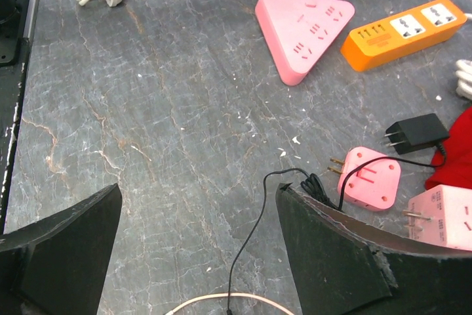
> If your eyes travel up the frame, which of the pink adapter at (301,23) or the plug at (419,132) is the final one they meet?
the pink adapter
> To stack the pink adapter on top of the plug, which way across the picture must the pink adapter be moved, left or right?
right
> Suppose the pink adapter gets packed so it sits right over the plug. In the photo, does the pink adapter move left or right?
right
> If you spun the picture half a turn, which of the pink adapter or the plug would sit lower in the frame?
the pink adapter
